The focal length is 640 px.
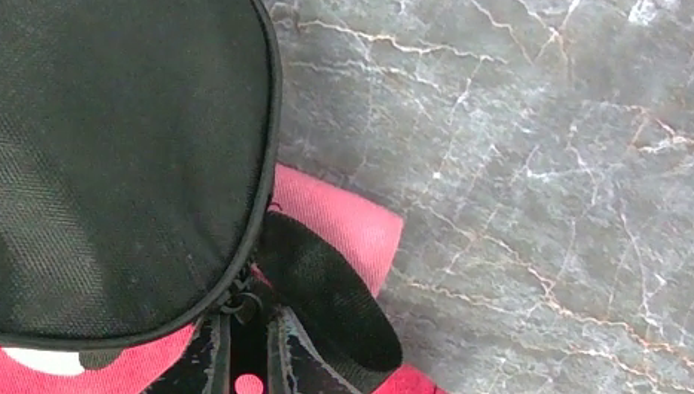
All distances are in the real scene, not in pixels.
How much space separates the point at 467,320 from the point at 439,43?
0.077 m

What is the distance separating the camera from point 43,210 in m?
0.105

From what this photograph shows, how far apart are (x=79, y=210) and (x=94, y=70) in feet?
0.094

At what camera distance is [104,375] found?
6.15 inches

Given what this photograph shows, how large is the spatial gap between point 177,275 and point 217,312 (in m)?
0.016

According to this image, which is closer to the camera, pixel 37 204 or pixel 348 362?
pixel 37 204

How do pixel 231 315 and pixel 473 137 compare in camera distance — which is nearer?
pixel 231 315

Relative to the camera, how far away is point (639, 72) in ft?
0.528

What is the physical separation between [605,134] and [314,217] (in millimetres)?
73

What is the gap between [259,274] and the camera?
0.138 metres

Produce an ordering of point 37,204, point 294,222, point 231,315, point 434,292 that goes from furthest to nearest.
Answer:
point 434,292 > point 294,222 > point 231,315 > point 37,204

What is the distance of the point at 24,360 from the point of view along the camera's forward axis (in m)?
0.152

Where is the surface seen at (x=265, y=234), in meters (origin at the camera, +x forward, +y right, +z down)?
(0.144, -0.019, 0.008)

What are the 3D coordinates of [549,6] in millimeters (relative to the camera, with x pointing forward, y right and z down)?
(155, 44, -42)

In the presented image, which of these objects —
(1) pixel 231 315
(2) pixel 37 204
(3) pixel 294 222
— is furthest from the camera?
(3) pixel 294 222

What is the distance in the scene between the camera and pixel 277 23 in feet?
0.503

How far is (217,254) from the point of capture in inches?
4.92

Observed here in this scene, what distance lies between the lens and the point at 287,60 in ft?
0.514

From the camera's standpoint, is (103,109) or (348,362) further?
(348,362)

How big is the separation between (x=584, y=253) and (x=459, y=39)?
0.067 metres

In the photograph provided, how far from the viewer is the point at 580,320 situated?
18.6 centimetres

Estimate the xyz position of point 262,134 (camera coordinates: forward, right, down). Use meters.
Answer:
(0.140, -0.019, -0.013)
